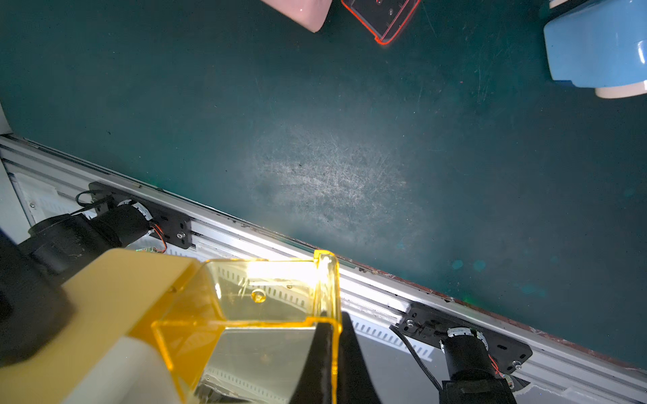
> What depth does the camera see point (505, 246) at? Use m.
0.301 meters
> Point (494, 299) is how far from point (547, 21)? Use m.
0.324 meters
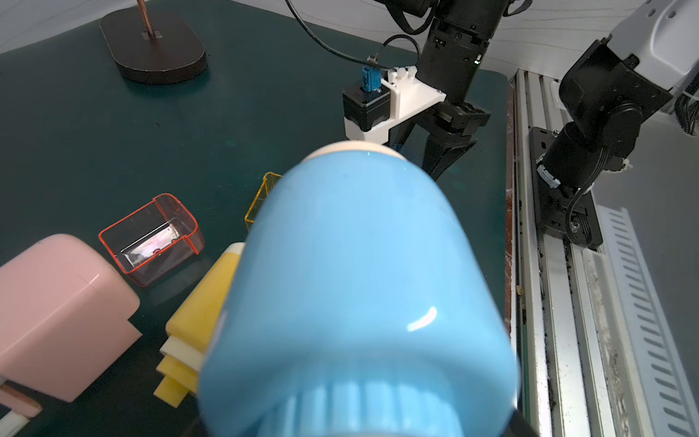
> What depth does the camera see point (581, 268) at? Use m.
0.316 meters
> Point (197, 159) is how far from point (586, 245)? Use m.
0.438 meters
